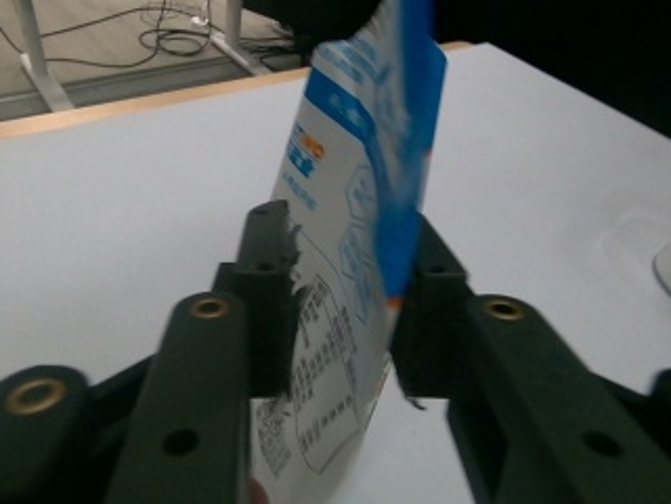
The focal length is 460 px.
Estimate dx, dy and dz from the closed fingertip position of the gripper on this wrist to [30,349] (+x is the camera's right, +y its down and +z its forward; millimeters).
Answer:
(-140, 42, 83)

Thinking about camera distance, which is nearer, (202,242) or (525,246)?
(202,242)

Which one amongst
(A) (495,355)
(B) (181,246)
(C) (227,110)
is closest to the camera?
(A) (495,355)

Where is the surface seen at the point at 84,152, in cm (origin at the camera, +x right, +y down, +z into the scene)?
(-17.0, -6.8, 29.6)

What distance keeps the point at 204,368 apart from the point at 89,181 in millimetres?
262

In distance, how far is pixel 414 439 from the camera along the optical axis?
0.213m

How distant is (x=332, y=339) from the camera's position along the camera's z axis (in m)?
0.092

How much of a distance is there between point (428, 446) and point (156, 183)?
224mm

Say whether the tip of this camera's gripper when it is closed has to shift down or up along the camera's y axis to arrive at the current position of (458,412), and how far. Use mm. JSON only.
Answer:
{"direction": "down", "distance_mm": 26}

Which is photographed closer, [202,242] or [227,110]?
[202,242]

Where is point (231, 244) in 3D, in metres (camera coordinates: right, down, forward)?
(-0.063, -0.004, 0.269)

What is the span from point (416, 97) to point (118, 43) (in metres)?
2.095

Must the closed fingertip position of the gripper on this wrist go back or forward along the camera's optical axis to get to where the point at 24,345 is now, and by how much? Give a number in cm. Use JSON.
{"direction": "forward", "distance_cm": 8.4}

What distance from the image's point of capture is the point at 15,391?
2.26 inches

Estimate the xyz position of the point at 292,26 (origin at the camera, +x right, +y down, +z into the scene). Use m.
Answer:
(-0.187, -0.963, 1.930)

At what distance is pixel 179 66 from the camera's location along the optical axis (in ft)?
5.763

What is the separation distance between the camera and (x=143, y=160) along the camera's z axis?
0.303 meters

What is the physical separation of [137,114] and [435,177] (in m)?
0.238

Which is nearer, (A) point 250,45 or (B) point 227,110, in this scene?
(B) point 227,110

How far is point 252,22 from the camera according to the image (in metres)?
2.137

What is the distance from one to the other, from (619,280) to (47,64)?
6.125ft

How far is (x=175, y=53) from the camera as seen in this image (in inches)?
71.69

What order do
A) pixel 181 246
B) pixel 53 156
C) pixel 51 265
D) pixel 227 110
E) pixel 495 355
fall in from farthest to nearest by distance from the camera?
1. pixel 227 110
2. pixel 53 156
3. pixel 181 246
4. pixel 51 265
5. pixel 495 355

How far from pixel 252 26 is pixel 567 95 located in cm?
190.6

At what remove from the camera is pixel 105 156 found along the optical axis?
0.977 feet

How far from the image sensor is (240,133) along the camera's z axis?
352 millimetres

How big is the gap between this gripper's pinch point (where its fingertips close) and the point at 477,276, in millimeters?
209
